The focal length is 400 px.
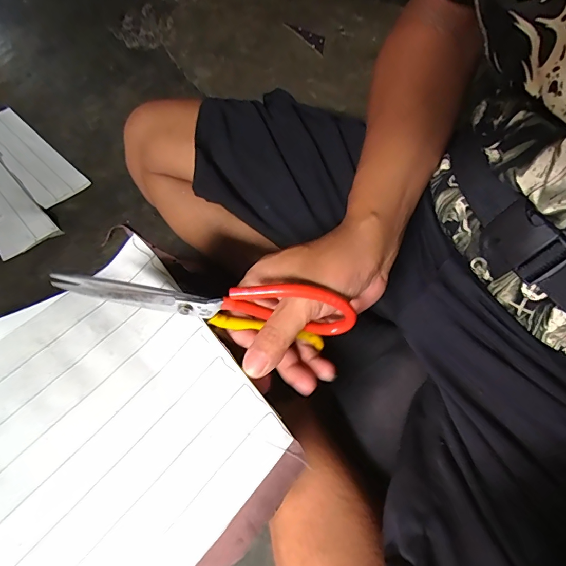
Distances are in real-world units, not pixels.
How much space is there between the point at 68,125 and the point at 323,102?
1.482 feet

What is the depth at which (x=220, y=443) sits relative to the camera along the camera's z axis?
0.893ft

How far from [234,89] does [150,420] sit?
677 mm

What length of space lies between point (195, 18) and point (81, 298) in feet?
2.636

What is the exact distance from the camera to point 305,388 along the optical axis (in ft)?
0.970

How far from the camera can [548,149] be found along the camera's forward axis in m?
0.253

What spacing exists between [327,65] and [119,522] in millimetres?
840

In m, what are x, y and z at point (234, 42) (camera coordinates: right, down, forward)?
(-0.102, -0.504, 0.829)

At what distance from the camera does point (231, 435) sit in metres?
0.275

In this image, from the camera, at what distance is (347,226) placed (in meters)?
0.302

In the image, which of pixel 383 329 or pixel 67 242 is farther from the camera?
pixel 67 242

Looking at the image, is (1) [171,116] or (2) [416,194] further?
(1) [171,116]

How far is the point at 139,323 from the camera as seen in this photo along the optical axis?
30.9 cm

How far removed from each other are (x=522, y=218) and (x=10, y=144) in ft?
2.388

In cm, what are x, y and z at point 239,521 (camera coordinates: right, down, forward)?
(-2.8, 15.3, 25.5)

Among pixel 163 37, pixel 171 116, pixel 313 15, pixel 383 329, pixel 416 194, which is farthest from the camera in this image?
pixel 313 15

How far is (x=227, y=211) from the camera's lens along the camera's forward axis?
0.446 metres

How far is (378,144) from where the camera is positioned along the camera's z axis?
0.331 metres

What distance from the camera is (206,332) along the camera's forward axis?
29.9cm

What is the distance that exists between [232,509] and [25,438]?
147 millimetres

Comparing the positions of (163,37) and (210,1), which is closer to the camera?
(163,37)

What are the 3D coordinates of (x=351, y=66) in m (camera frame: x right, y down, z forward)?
(0.141, -0.447, 0.818)

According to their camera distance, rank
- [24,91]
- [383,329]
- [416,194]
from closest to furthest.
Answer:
[416,194], [383,329], [24,91]
